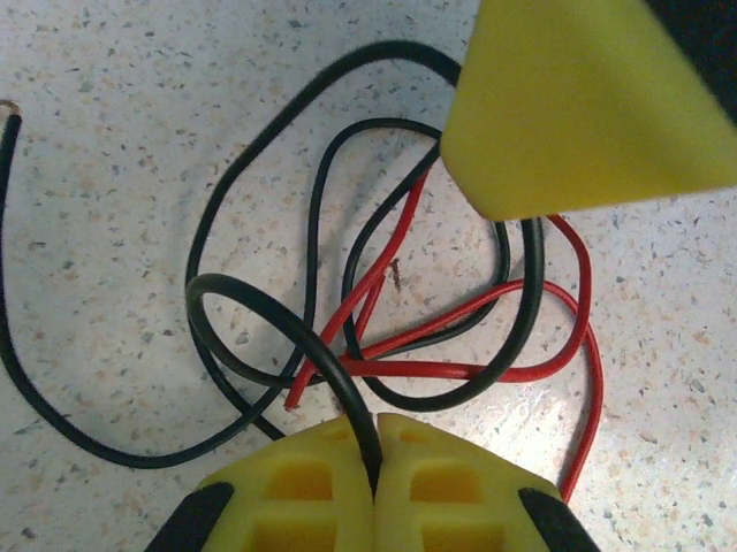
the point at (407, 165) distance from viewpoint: 0.152 meters
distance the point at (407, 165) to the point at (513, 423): 0.090 meters
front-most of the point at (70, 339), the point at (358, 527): The point at (358, 527)
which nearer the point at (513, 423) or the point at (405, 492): The point at (405, 492)
